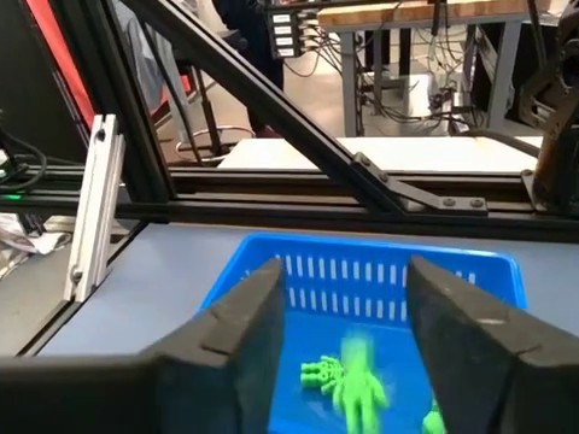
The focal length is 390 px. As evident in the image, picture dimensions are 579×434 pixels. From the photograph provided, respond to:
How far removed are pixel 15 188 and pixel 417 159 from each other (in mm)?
447

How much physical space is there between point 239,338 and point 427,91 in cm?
279.8

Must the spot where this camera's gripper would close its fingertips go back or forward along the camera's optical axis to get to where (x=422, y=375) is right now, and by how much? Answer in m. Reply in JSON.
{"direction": "forward", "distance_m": 0.104}

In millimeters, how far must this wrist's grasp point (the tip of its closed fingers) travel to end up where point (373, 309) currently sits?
143

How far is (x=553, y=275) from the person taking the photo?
0.261 m

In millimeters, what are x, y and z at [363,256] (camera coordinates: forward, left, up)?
(229, -44, -23)

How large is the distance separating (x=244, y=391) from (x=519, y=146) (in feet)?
1.298

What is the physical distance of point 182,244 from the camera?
358 mm

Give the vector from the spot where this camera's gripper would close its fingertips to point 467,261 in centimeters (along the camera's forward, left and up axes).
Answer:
(9.9, -8.1, -0.6)

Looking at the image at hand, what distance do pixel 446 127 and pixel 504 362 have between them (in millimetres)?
2341

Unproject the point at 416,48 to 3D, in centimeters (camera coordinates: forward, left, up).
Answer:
(276.3, -91.5, 120.8)

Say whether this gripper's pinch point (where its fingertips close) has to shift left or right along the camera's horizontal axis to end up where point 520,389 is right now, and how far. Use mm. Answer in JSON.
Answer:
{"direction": "right", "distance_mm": 20}

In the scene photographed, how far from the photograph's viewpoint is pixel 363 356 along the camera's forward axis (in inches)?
8.86

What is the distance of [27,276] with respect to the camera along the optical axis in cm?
170.8

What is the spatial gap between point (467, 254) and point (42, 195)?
440 mm

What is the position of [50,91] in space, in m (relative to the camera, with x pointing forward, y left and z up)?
(2.111, 1.262, 0.666)

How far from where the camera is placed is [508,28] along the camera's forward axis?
1.360 metres

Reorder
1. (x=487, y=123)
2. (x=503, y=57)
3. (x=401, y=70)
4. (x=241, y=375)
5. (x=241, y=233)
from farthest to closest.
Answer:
(x=401, y=70)
(x=487, y=123)
(x=503, y=57)
(x=241, y=233)
(x=241, y=375)

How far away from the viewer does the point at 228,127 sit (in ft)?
7.624

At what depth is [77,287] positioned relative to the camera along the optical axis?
31.4 centimetres

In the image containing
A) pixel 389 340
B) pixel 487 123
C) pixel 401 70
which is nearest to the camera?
pixel 389 340

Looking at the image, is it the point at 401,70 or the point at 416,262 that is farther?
the point at 401,70

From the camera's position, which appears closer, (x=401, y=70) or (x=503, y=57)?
(x=503, y=57)

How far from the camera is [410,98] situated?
255.1 cm

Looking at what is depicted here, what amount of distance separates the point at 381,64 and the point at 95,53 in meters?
2.632

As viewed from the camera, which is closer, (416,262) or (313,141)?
(416,262)

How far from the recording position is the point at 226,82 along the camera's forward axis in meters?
0.291
